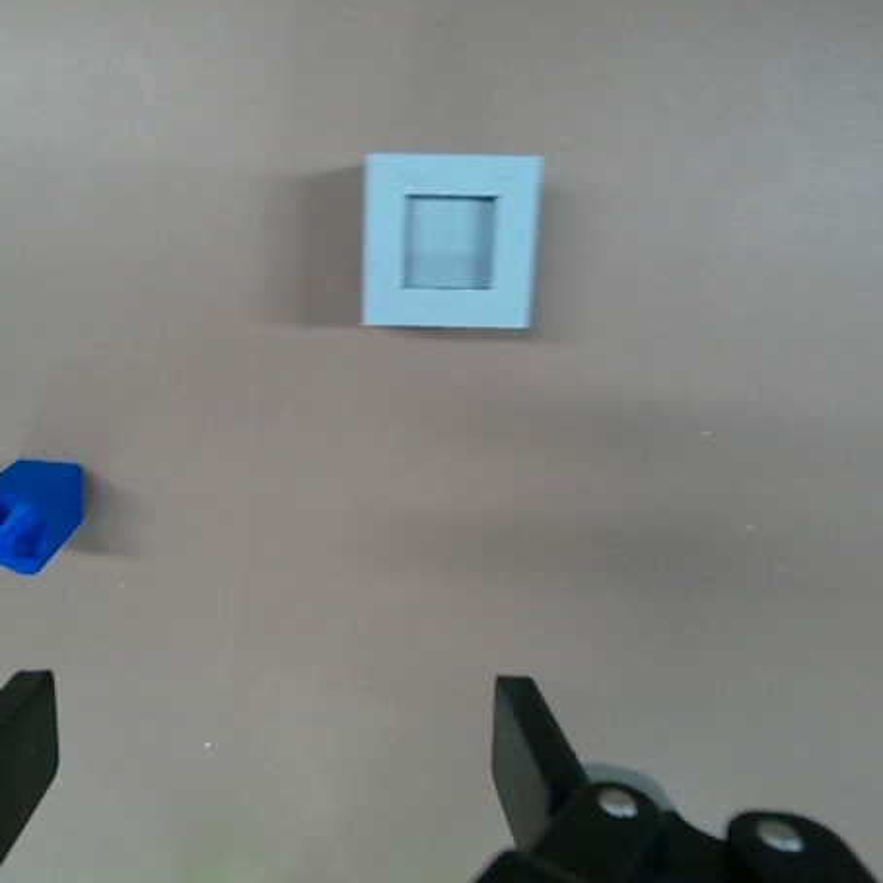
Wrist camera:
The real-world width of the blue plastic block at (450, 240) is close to 3.6 inches.
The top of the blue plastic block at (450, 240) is 3.1 inches above the tabletop.
